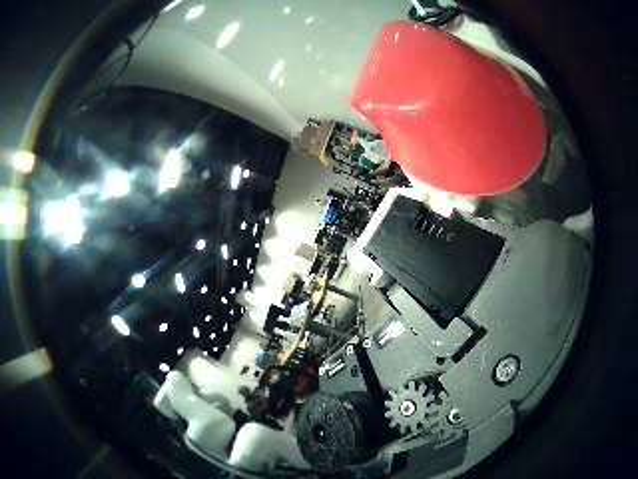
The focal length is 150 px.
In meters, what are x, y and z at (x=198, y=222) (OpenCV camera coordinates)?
(-3.222, -0.384, 3.418)

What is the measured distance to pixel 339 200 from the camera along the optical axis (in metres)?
4.85

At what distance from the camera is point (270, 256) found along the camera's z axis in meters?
6.79

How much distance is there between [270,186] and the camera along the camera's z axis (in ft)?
19.75

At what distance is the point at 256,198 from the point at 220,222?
5.839 ft

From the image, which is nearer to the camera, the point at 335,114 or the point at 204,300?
the point at 335,114

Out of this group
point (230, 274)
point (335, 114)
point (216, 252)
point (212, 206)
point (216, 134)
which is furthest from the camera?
point (230, 274)

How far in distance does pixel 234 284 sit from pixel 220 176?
185.99 inches

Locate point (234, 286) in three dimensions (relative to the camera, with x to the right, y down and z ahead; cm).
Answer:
(-376.5, 225.8, 613.7)

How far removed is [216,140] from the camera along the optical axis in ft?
9.38

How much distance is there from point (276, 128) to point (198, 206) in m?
2.92

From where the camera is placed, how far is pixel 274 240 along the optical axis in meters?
6.65

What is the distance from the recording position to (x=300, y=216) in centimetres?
612.0

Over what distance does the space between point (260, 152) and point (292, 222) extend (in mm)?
2989

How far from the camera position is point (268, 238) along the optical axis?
6.74 meters

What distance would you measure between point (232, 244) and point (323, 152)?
4849 millimetres

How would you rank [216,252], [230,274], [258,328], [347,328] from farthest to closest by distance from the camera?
1. [258,328]
2. [230,274]
3. [216,252]
4. [347,328]

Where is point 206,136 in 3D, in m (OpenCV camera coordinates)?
(-2.566, -2.315, 2.551)

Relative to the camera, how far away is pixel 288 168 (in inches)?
238.07

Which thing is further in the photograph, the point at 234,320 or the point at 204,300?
the point at 234,320

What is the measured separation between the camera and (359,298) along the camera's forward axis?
2.34m

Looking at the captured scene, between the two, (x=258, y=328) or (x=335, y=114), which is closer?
(x=335, y=114)

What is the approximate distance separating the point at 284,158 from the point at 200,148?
12.745 feet
